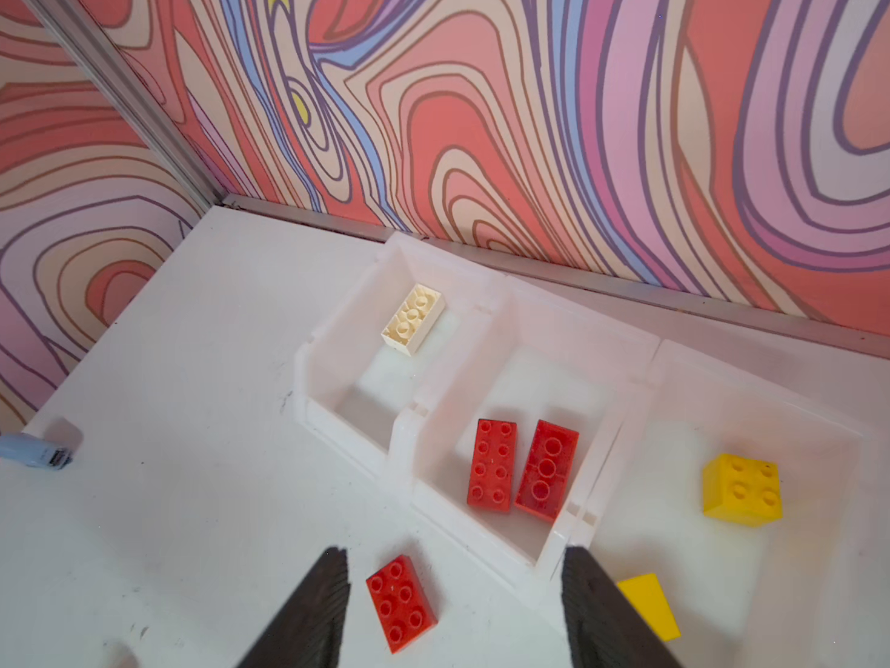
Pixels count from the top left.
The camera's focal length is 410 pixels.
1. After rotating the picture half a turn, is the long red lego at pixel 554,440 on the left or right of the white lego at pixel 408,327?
Left.
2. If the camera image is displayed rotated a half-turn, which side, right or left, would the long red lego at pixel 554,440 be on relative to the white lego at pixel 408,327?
Left.
